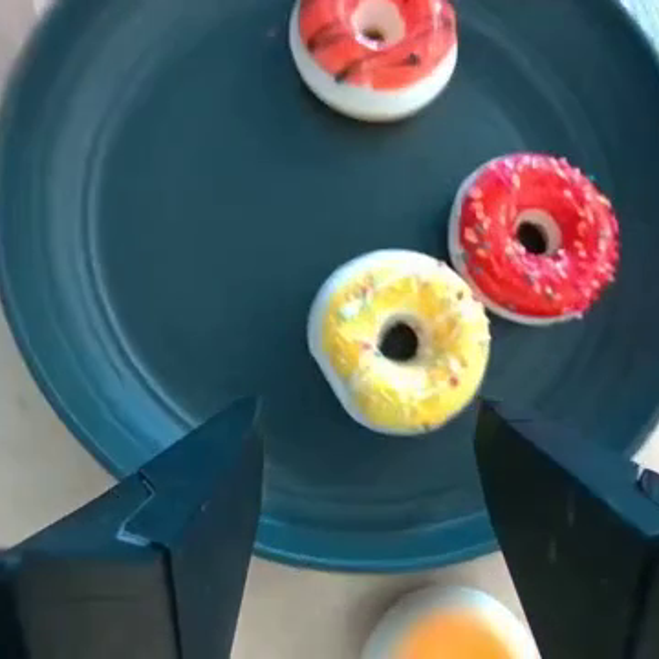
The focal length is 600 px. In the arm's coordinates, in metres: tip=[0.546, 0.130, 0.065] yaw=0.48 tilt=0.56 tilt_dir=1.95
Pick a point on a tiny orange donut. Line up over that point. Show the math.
Tiny orange donut: at (372, 46)
Going straight down, the gripper lands at: (351, 434)
Gap right in the picture ≈ 0.005 m
Gap up in the picture ≈ 0.107 m
Picture right, in the arm's axes = (cos(yaw), sin(yaw)) = (cos(0.48), sin(0.48)) = (0.887, 0.462)
Picture up, in the arm's axes = (-sin(yaw), cos(yaw)) = (-0.462, 0.887)
Move = gap right × picture right + gap up × picture up = 0.005 × (0.887, 0.462) + 0.107 × (-0.462, 0.887) = (-0.045, 0.097) m
Target = tip + move = (0.546, 0.130) + (-0.045, 0.097) = (0.501, 0.227) m
Length of the move = √((-0.045)² + 0.097²) = 0.107 m
Lined up before the move (within 0.02 m)? 0.107 ≥ 0.02, so no
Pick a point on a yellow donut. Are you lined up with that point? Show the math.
Yellow donut: at (396, 313)
Going straight down, the gripper lands at: (351, 434)
Gap right in the picture ≈ 0.010 m
Gap up in the picture ≈ 0.031 m
Picture right, in the arm's axes = (cos(yaw), sin(yaw)) = (cos(0.48), sin(0.48)) = (0.887, 0.462)
Picture up, in the arm's axes = (-sin(yaw), cos(yaw)) = (-0.462, 0.887)
Move = gap right × picture right + gap up × picture up = 0.010 × (0.887, 0.462) + 0.031 × (-0.462, 0.887) = (-0.005, 0.032) m
Target = tip + move = (0.546, 0.130) + (-0.005, 0.032) = (0.541, 0.162) m
Length of the move = √((-0.005)² + 0.032²) = 0.032 m
Lined up (within 0.02 m)? 0.032 ≥ 0.02, so no
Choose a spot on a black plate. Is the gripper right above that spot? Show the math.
Black plate: at (193, 191)
Going straight down, the gripper lands at: (351, 434)
Gap right in the picture ≈ -0.045 m
Gap up in the picture ≈ 0.067 m
Picture right, in the arm's axes = (cos(yaw), sin(yaw)) = (cos(0.48), sin(0.48)) = (0.887, 0.462)
Picture up, in the arm's axes = (-sin(yaw), cos(yaw)) = (-0.462, 0.887)
Move = gap right × picture right + gap up × picture up = -0.045 × (0.887, 0.462) + 0.067 × (-0.462, 0.887) = (-0.071, 0.039) m
Target = tip + move = (0.546, 0.130) + (-0.071, 0.039) = (0.475, 0.169) m
Length of the move = √((-0.071)² + 0.039²) = 0.081 m
Lined up (within 0.02 m)? 0.081 ≥ 0.02, so no
